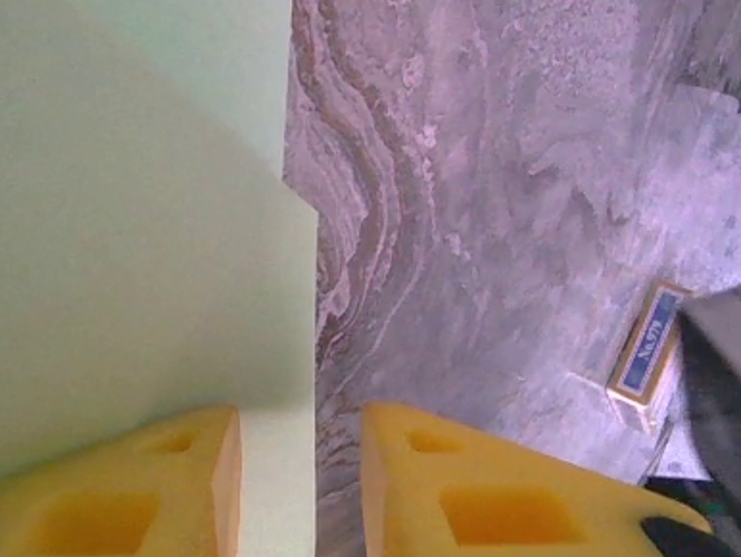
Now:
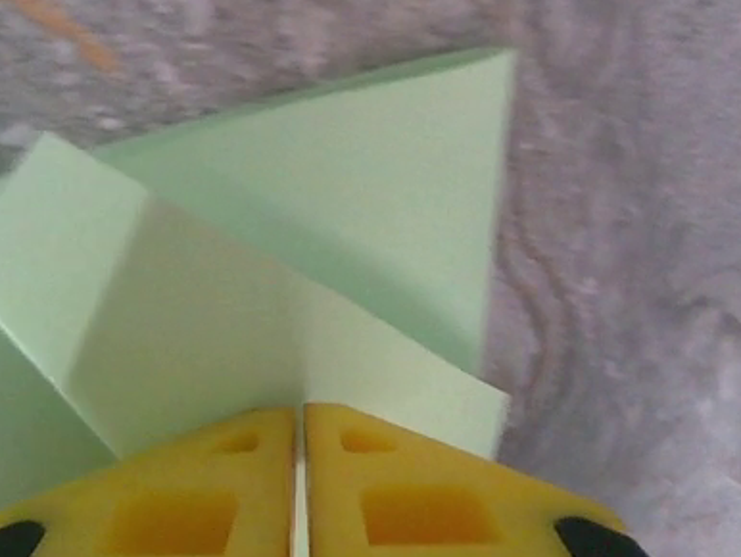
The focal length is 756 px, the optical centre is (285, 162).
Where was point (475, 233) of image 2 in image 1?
[263, 24]
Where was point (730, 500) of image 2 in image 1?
[574, 393]
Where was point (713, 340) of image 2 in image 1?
[562, 219]
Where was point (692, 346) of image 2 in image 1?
[541, 224]
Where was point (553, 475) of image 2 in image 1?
[393, 373]
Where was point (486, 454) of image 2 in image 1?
[303, 346]
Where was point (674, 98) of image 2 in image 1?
out of view
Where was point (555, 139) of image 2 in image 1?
out of view
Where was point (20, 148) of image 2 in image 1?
out of view
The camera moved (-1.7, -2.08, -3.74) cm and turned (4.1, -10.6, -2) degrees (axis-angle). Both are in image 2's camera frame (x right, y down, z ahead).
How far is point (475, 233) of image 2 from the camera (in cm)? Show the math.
Match in image 1: (263, 24)
Lens distortion: small
Corrected for the turn = (263, 24) rotated by (-4.1, 10.6, 2) degrees = (407, 80)
Disparity in y = 80 - 233 = -153 px
Pixels from centre = 80 - 162 = -82 px
Depth = (focal length * move down - pixels from centre * move ahead) / disparity = (756 * (-2.08) - (-82) * (-3.74)) / (-153) = (-1572.48 - 306.68) / (-153) = -1879.16 / (-153) = 12.3 cm
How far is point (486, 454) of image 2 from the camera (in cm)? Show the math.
Match in image 1: (303, 346)
Lens distortion: small
Corrected for the turn = (303, 346) rotated by (-4.1, 10.6, 2) degrees = (439, 412)
Disparity in x = 439 - 486 = -47 px
Pixels from centre = 439 - 285 = 154 px
Depth = (focal length * move right - pixels from centre * move ahead) / disparity = (756 * (-1.7) - 154 * (-3.74)) / (-47) = (-1285.2 - (-575.96)) / (-47) = -709.24 / (-47) = 15.1 cm
